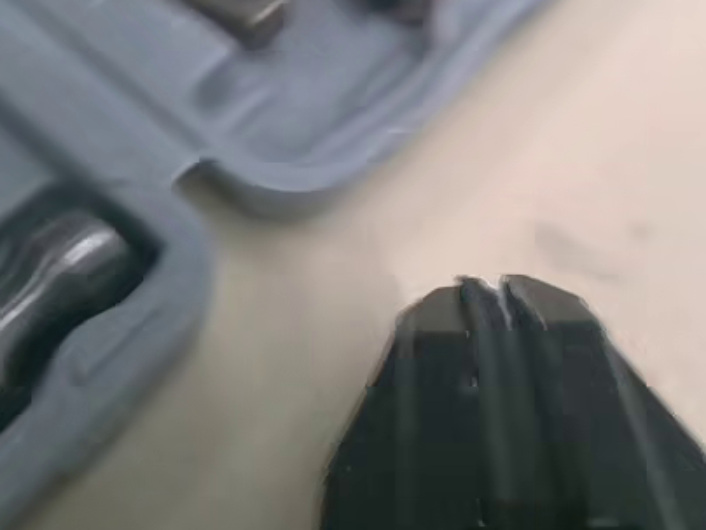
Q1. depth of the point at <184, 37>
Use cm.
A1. 12.0 centimeters

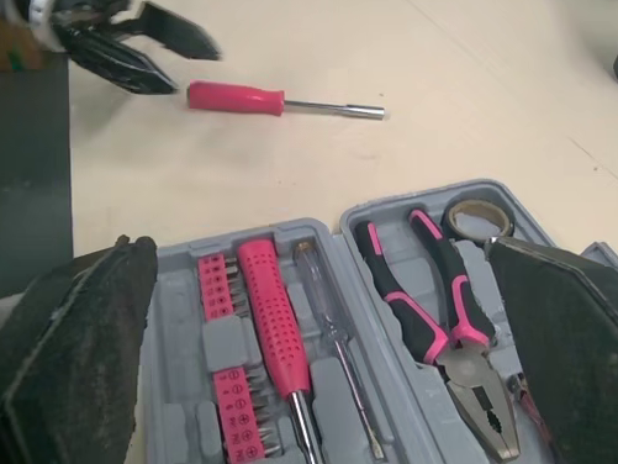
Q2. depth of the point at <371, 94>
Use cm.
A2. 42.0 centimeters

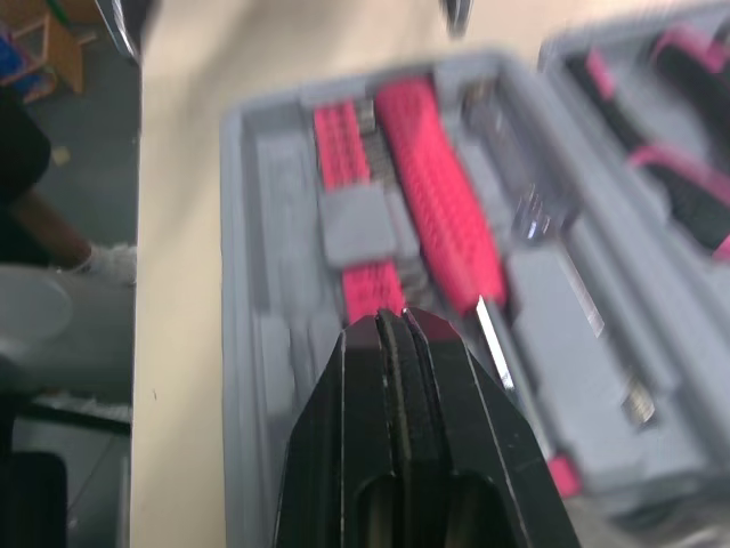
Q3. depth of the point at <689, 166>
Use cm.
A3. 13.9 centimeters

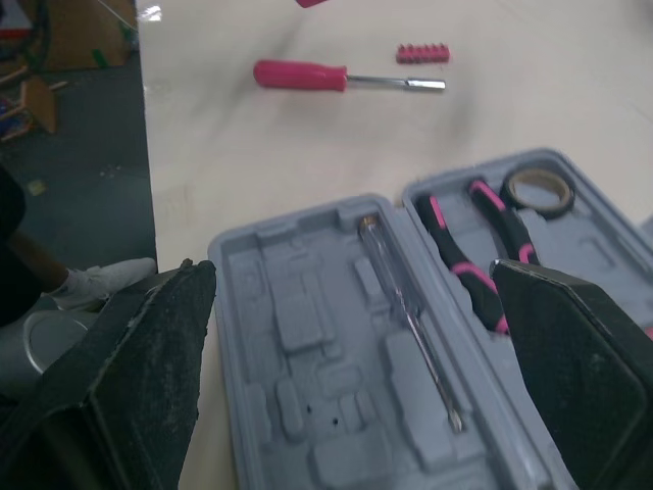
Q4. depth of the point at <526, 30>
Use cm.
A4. 38.5 centimeters

